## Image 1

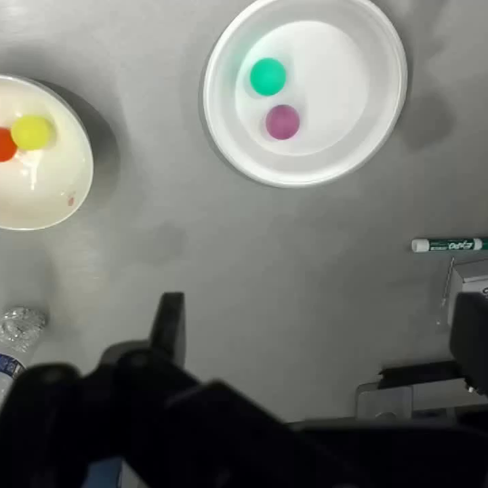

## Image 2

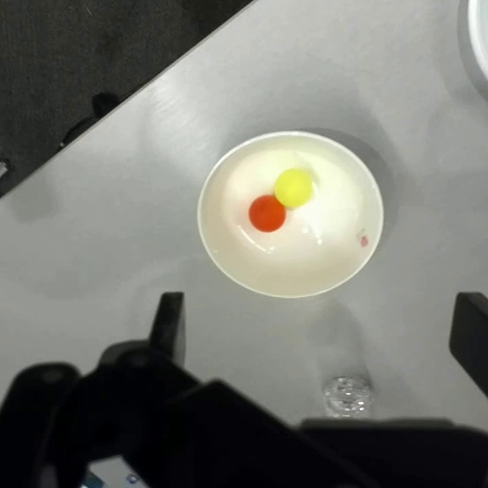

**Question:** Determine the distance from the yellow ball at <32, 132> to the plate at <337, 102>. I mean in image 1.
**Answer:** Approx. 343 millimetres.

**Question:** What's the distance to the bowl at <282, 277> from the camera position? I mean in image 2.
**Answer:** Approx. 533 millimetres.

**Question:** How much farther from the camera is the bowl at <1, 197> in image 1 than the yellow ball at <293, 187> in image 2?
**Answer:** 97 millimetres.

